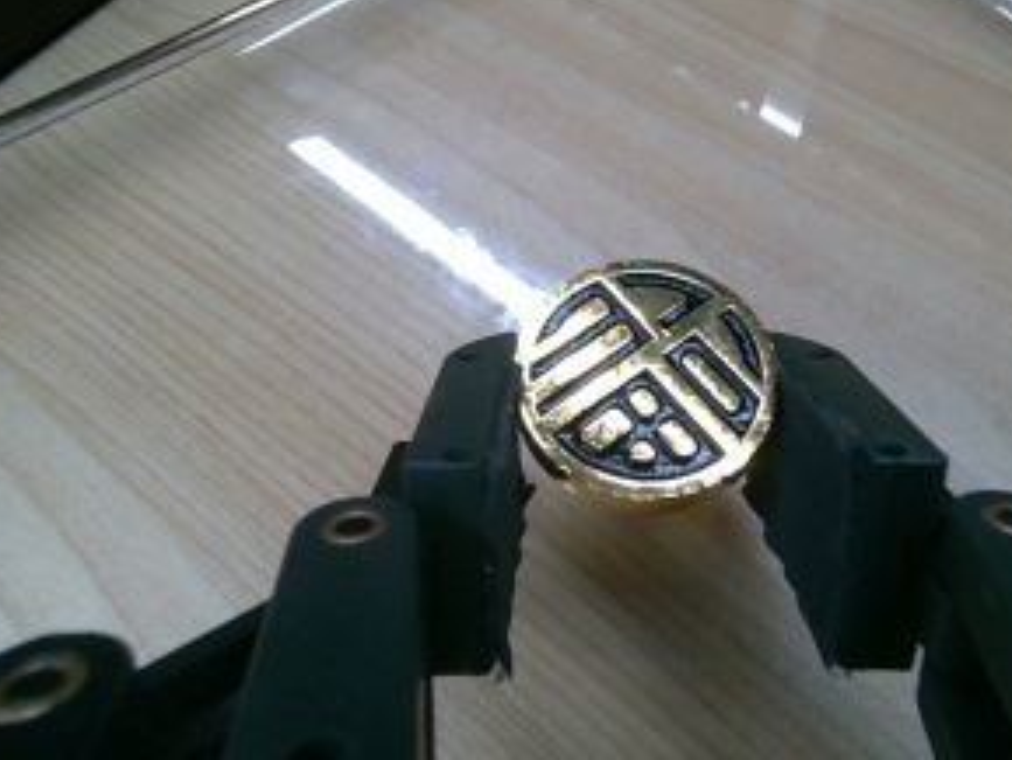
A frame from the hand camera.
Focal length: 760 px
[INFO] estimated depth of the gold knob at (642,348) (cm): 8.6
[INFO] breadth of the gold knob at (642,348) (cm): 2.8
